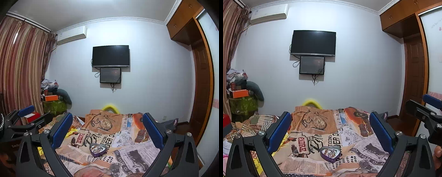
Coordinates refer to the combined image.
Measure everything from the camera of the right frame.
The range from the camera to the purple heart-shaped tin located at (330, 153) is 39 cm.
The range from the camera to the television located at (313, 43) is 143 cm.
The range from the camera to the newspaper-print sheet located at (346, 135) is 58 cm.
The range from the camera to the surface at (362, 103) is 182 cm.
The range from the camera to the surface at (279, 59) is 143 cm.
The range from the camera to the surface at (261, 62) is 137 cm.
